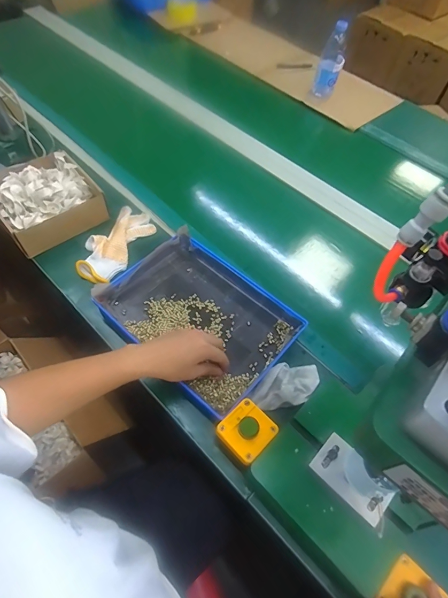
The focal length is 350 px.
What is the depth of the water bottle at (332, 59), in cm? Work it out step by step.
Edges: (346, 20), (318, 98)
Real size ≈ 26.0 cm
Size in pixels = √((346 − 318)² + (98 − 20)²) = 83 px
Distance from the camera = focal length × real size ÷ size in pixels = 350 × 26.0 ÷ 83 = 109.6 cm
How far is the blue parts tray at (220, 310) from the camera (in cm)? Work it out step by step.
Edges: (130, 267), (257, 385)
Real size ≈ 31.6 cm
Size in pixels = √((257 − 130)² + (385 − 267)²) = 173 px
Distance from the camera = focal length × real size ÷ size in pixels = 350 × 31.6 ÷ 173 = 63.9 cm
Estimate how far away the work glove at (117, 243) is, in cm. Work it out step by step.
Edges: (142, 212), (86, 280)
Real size ≈ 18.3 cm
Size in pixels = √((142 − 86)² + (280 − 212)²) = 88 px
Distance from the camera = focal length × real size ÷ size in pixels = 350 × 18.3 ÷ 88 = 72.8 cm
